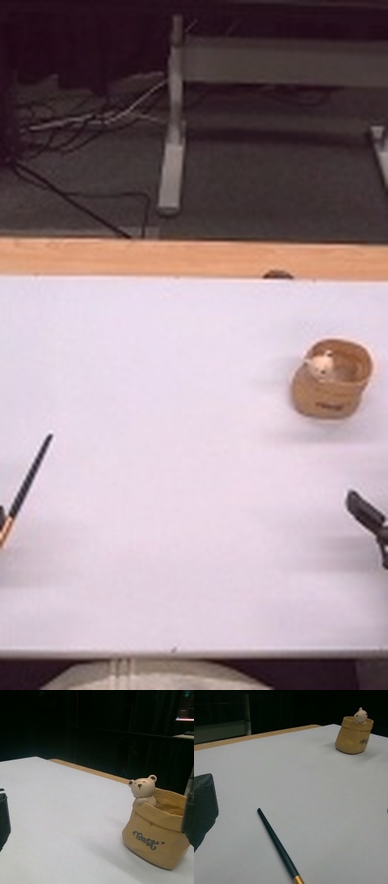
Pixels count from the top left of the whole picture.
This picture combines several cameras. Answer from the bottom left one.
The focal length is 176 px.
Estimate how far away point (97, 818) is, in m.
0.321
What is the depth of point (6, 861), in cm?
21.5
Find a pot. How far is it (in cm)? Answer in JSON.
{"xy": [154, 839], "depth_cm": 20.7}
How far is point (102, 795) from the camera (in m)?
0.417
